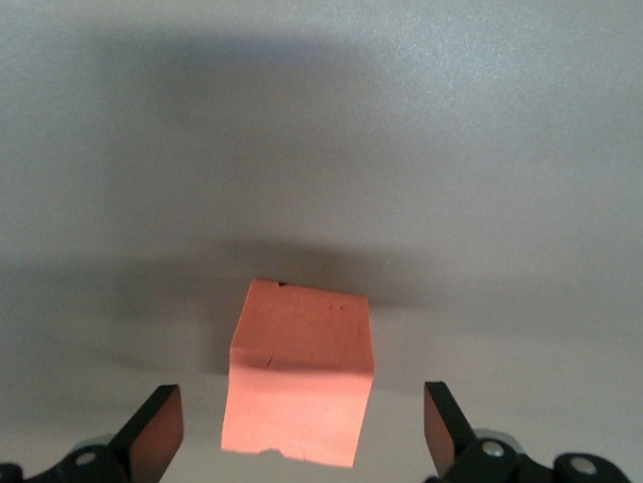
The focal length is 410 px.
Q: Guess how far the spot at pixel <215, 80> is from the lens. Give it in centimetres.
A: 19.2 centimeters
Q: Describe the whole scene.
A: An orange-pink block with a ragged, chipped lower edge sits on a plain grey surface. The two black fingers of a gripper, with reddish-brown inner pads, reach in from the bottom corners on either side of it. Soft, dark shadows fall across the surface behind the block.
Q: Work out how far the orange block at <299, 380> is from the camera's viewpoint. Give it in centimetres.
A: 17.6 centimeters
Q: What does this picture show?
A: It shows an orange-pink block on a plain grey surface, with two black gripper fingers at the bottom of the view.
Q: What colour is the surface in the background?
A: Grey
Q: Between the spot at pixel <229, 414> and the spot at pixel <79, 287>, which is further from where the shot was taken?
A: The spot at pixel <79, 287>
Q: Not the pixel distance, the real one: how far is the spot at pixel <156, 334> from the spot at pixel <79, 287> (centimetres)?
A: 5.0 centimeters
